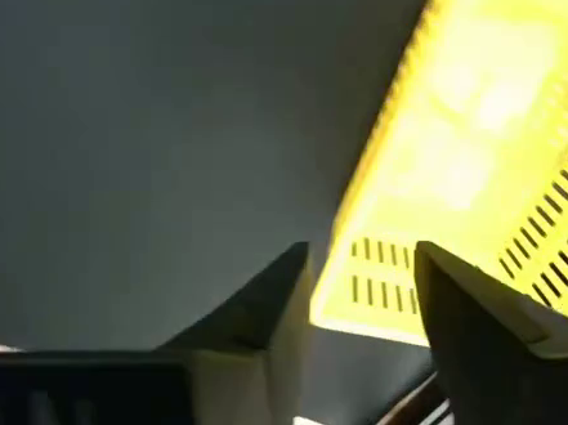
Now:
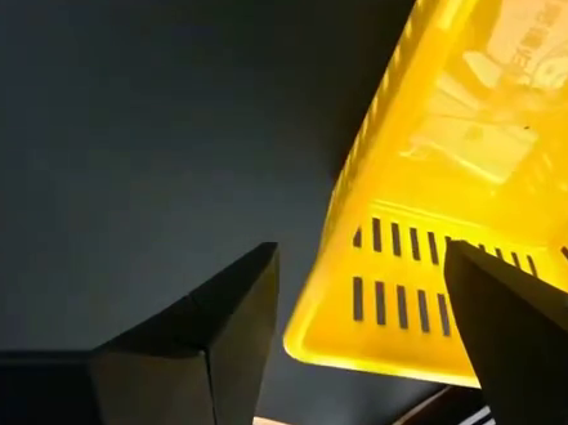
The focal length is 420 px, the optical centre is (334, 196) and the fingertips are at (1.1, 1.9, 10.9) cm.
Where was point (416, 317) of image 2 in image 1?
[395, 302]
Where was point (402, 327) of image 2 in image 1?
[385, 308]
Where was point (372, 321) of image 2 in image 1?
[365, 303]
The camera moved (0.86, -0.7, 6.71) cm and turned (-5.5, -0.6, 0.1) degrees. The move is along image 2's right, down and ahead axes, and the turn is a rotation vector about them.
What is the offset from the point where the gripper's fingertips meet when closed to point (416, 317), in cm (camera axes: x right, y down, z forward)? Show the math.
In image 1: (395, 302)
Lens distortion: small
Corrected for the turn = (395, 302) rotated by (5.5, 0.6, -0.1) degrees = (398, 260)
Shift in y = 260 - 317 = -57 px
Pixels from centre = 260 - 196 = 64 px
Depth = (focal length * move down - pixels from centre * move ahead) / shift = (420 * (-0.7) - 64 * 6.71) / (-57) = (-294 - 429.44) / (-57) = -723.44 / (-57) = 12.7 cm
Right of the camera = (x - centre x) * depth / focal length = (416 - 334) * 12.7 / 420 = 2.5 cm
Down from the camera = (y - centre y) * depth / focal length = (317 - 196) * 12.7 / 420 = 3.7 cm
From the fingertips = (right, down, depth) - fingertips = (2.5, 3.7, 12.7) - (1.1, 1.9, 10.9) = (1.4, 1.8, 1.8) cm
Between the fingers? no
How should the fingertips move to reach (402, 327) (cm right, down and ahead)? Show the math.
In image 1: (385, 308)
Lens distortion: small
Corrected for the turn = (385, 308) rotated by (5.5, 0.6, -0.1) degrees = (389, 266)
Shift in y = 266 - 327 = -61 px
Pixels from centre = 266 - 196 = 70 px
Depth = (focal length * move down - pixels from centre * move ahead) / shift = (420 * (-0.7) - 70 * 6.71) / (-61) = (-294 - 469.7) / (-61) = -763.7 / (-61) = 12.5 cm
Right of the camera = (x - centre x) * depth / focal length = (402 - 334) * 12.5 / 420 = 2.0 cm
Down from the camera = (y - centre y) * depth / focal length = (327 - 196) * 12.5 / 420 = 3.9 cm
From the fingertips = (right, down, depth) - fingertips = (2.0, 3.9, 12.5) - (1.1, 1.9, 10.9) = (0.9, 2.0, 1.6) cm
Between the fingers? no
